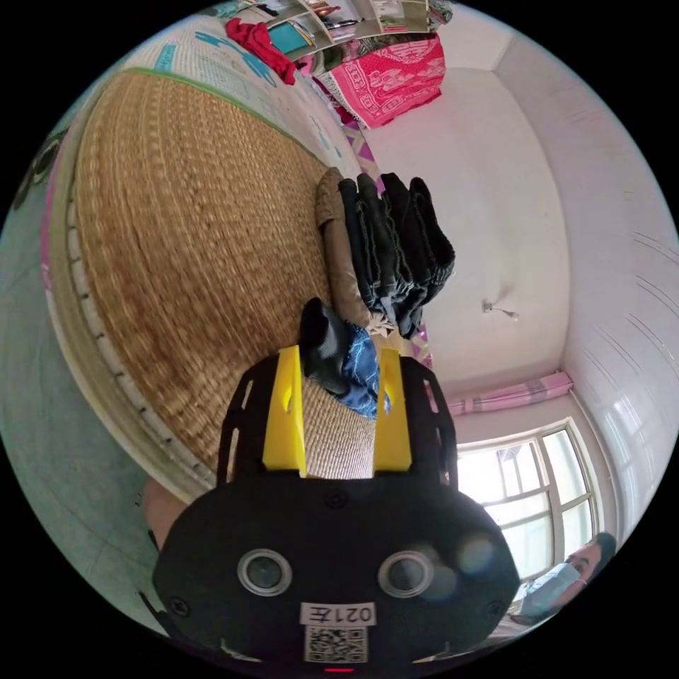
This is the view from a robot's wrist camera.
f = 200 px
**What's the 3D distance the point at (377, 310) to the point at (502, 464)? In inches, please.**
Approx. 92.0 inches

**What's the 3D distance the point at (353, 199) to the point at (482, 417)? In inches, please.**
Approx. 99.5 inches

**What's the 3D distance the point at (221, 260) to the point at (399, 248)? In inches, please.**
Approx. 12.3 inches

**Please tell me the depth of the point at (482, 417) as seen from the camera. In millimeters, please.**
Approx. 1913 millimeters

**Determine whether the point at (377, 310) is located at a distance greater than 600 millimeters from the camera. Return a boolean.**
False

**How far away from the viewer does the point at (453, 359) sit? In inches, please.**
Approx. 83.3 inches

